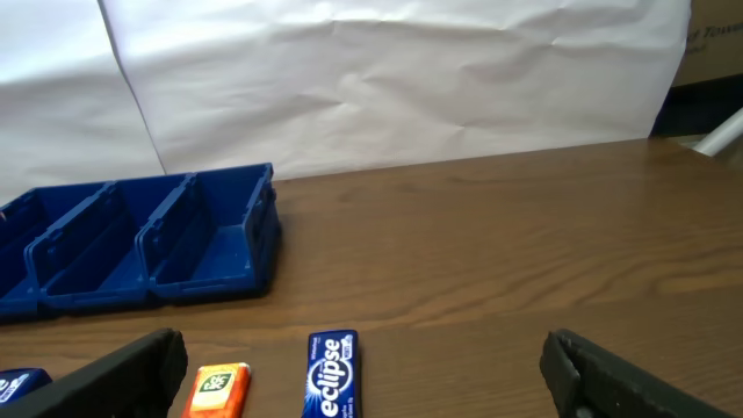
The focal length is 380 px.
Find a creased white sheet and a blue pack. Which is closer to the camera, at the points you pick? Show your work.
Creased white sheet: at (316, 86), depth ≈ 54.9 cm
Blue pack: at (333, 360), depth ≈ 27.3 cm
Depths: 27.3 < 54.9
Closer to the camera: blue pack
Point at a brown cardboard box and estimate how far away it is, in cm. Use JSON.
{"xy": [713, 57], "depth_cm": 63.2}
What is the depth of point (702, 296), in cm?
32.4
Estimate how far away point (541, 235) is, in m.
0.43
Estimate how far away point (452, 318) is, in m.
0.33
